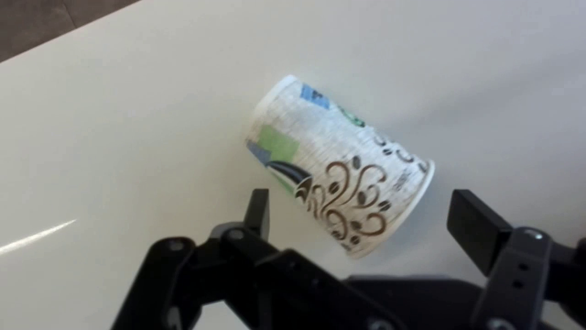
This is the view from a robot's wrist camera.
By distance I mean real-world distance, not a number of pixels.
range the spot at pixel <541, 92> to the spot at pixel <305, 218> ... 214 mm
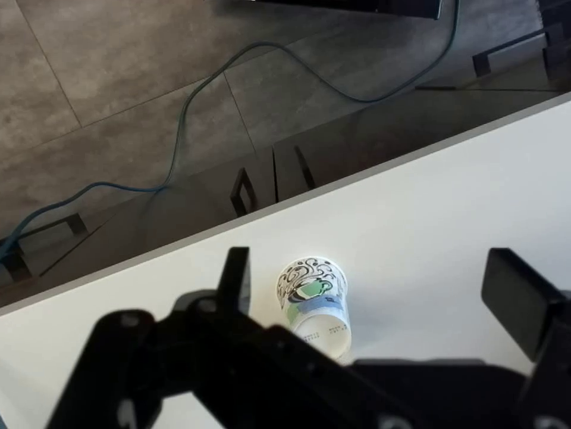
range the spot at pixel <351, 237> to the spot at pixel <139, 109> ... 993 mm
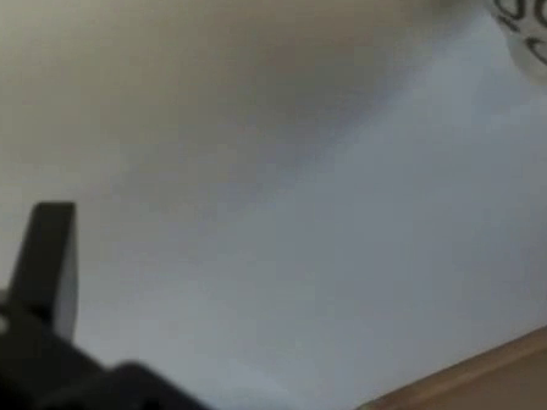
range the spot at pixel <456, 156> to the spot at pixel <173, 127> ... 115 mm
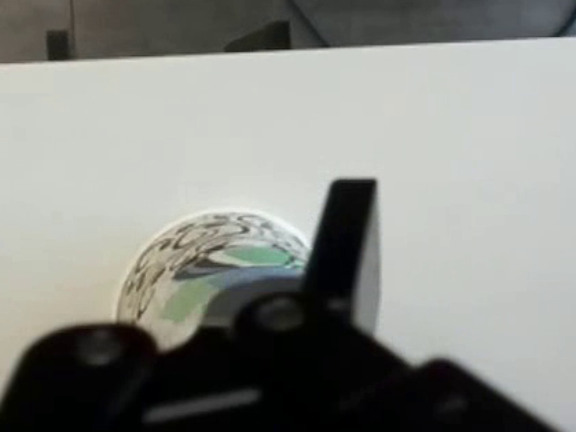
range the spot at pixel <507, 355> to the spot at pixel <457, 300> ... 36 mm
